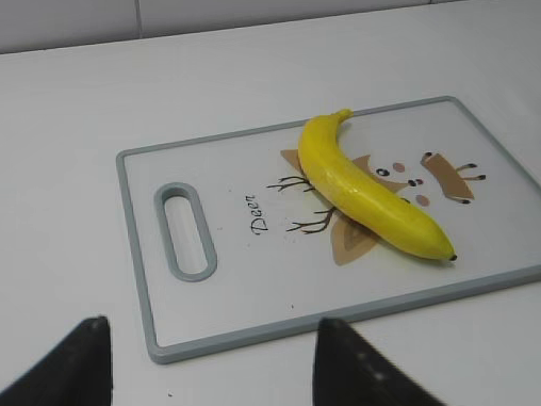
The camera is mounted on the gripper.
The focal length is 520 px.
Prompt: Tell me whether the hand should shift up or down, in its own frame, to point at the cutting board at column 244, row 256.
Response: down

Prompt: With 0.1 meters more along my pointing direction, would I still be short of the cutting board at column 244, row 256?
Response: Yes

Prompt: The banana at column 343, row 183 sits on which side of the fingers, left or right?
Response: right

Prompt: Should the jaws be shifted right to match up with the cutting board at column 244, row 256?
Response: Yes

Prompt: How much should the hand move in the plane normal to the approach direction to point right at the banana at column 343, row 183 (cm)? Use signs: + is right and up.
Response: [11.3, -5.4]

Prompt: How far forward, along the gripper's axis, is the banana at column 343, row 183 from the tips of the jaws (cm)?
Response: 32.1

